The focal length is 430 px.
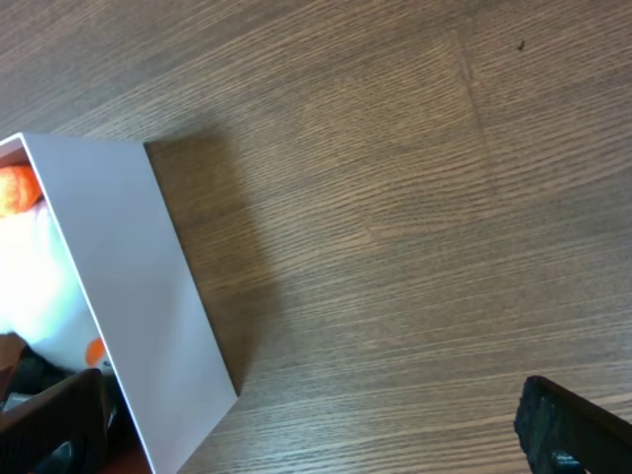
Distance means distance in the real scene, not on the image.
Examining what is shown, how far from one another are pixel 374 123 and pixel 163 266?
0.518ft

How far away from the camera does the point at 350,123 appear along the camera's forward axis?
0.25 meters

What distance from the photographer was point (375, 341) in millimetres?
270

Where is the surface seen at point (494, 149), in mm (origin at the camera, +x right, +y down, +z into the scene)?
(100, -49, 236)

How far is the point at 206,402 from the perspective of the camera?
27.2 cm

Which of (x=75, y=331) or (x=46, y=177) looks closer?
(x=46, y=177)

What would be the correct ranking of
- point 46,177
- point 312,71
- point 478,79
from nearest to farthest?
1. point 46,177
2. point 478,79
3. point 312,71

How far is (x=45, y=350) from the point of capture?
0.26m

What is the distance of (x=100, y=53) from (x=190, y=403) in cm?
23.8

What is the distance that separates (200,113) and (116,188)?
71 millimetres

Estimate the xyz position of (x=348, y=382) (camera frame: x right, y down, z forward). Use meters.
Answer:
(0.021, 0.095, 0.279)

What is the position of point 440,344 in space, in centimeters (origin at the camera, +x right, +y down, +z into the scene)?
(7.6, 6.5, 26.0)

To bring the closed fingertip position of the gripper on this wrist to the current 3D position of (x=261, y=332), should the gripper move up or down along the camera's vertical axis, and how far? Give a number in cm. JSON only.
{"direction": "down", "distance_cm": 3.0}

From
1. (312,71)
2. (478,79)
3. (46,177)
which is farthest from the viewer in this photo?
(312,71)

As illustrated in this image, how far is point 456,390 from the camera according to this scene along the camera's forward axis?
261mm

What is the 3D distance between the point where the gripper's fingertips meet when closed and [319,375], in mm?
197

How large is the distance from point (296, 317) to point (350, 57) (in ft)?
0.54

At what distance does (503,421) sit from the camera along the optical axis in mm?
257

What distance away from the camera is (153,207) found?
0.28 meters

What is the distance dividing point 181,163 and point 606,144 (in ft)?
0.83

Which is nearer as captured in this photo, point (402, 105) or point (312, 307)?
point (402, 105)

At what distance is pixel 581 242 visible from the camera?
0.761ft

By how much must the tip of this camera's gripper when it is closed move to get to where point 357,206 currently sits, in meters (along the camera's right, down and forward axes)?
(0.025, -0.053, 0.165)

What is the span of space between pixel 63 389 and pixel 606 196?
0.837ft

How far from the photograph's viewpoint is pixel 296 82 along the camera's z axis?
0.26m

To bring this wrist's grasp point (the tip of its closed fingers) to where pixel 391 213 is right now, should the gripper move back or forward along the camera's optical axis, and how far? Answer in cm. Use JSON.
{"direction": "forward", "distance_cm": 16.1}
